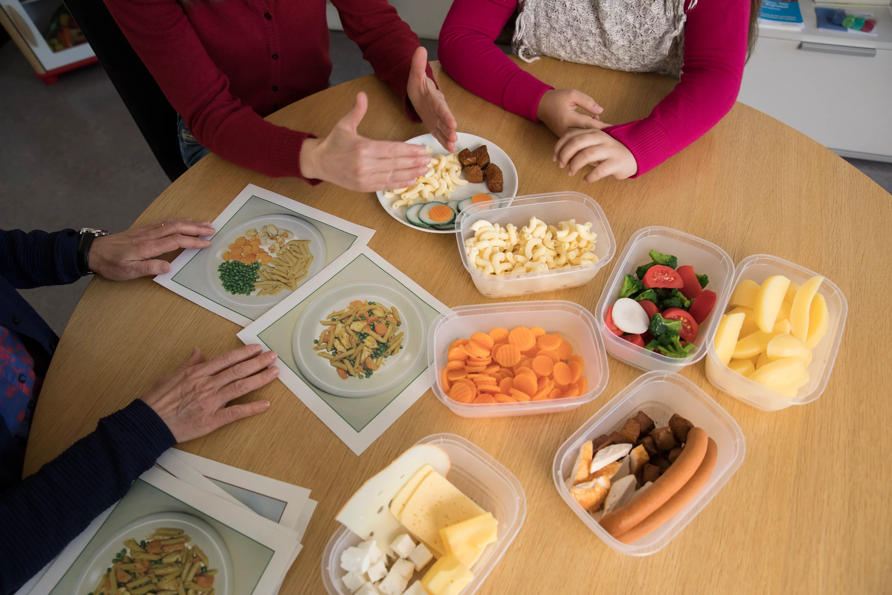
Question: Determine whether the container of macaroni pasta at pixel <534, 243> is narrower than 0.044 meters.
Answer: no

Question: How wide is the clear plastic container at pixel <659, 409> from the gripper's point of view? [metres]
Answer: 0.137

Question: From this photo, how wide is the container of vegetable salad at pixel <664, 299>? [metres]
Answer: 0.126

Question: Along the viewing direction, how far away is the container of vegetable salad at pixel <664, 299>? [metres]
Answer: 0.678

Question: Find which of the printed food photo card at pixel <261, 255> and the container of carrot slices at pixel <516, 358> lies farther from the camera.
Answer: printed food photo card

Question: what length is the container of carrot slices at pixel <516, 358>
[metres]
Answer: 0.184

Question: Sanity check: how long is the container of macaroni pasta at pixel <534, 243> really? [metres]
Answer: 0.175

